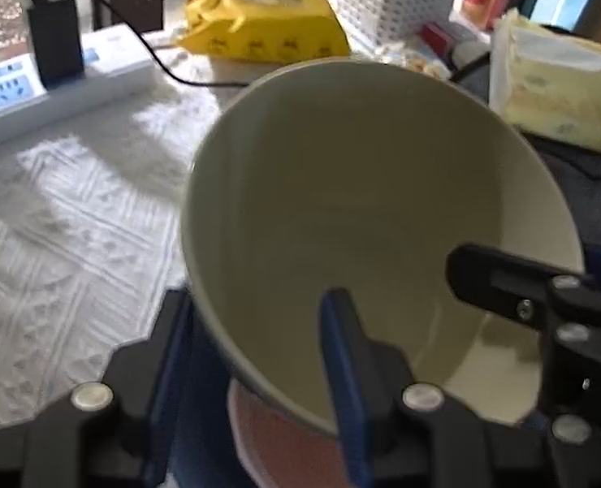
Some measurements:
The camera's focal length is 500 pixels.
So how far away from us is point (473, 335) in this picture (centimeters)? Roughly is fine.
16 centimeters from the camera.
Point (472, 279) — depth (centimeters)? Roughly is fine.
Its depth is about 15 centimeters.
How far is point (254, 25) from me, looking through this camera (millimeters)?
Estimated at 348 millimeters.
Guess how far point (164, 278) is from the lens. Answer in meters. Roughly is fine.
The depth is 0.28 meters.
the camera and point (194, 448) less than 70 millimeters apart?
no
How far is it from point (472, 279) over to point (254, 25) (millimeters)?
Around 281 millimeters, point to point.
